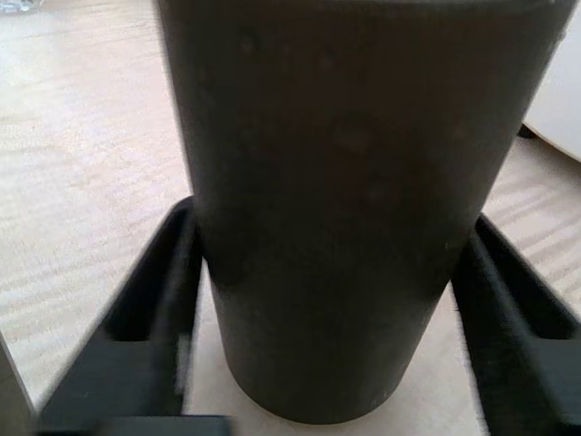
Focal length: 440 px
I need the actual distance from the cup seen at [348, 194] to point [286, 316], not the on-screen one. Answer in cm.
3.1 centimeters
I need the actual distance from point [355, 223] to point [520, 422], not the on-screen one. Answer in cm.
3.7 centimeters
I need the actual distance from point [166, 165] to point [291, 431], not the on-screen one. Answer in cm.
15.4 centimeters
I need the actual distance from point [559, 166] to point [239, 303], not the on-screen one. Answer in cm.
27.2 centimeters
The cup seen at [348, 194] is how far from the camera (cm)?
5.8 centimeters
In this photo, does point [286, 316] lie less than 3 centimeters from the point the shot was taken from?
nope
